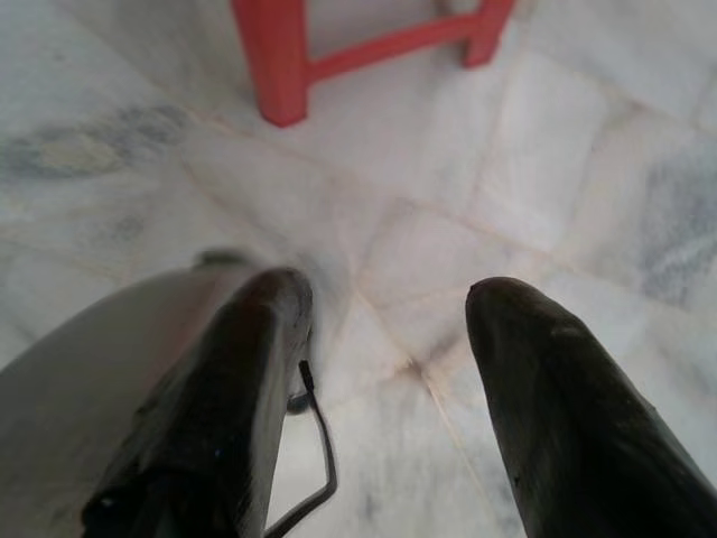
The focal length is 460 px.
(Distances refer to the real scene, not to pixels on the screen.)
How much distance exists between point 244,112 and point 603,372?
633 millimetres

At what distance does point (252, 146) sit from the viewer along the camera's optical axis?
0.626 meters

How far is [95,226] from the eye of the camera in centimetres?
62.5

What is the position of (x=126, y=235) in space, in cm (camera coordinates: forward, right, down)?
(62.7, -32.2, -4.1)

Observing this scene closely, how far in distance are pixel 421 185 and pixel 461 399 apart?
31.2 centimetres

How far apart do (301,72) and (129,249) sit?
342 millimetres

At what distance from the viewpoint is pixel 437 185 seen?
641mm

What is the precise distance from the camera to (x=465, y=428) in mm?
658

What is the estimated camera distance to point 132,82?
61.7cm

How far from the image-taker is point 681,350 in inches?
26.70

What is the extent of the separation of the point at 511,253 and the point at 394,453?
0.333 metres

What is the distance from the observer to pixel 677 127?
66.2 cm

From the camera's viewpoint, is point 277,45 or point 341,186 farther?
point 341,186

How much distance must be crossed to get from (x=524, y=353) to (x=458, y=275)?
1.930 ft

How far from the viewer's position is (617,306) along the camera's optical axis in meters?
0.668

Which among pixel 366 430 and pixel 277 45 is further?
pixel 366 430

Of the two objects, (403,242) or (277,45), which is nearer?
(277,45)

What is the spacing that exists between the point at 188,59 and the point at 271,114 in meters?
0.142

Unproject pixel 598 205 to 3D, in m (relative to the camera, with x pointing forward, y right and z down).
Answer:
(0.658, 0.350, -0.087)

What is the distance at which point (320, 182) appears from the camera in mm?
632

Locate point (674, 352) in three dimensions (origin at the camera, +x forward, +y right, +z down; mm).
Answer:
(678, 475, 131)
